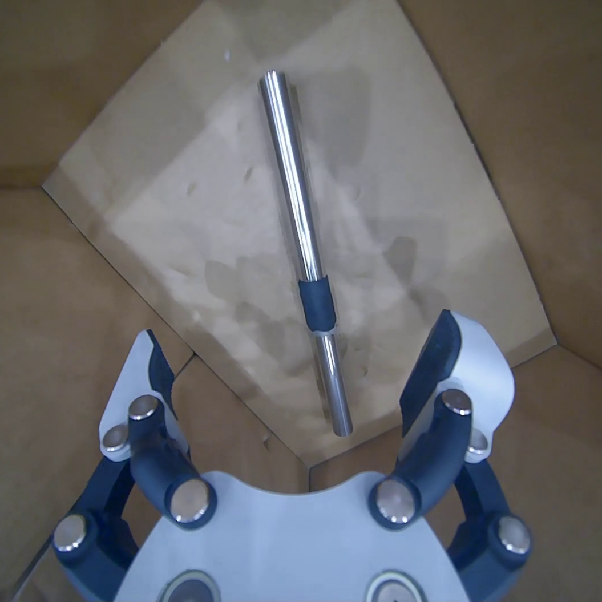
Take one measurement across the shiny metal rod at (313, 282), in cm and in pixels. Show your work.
True size: about 22.6 cm
Edges: (273, 70), (343, 436)
Size in the image = sqrt((343 - 273)^2 + (436 - 70)^2) = 373 px
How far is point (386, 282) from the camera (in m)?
0.176
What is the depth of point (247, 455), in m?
0.189
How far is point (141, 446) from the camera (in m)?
0.070
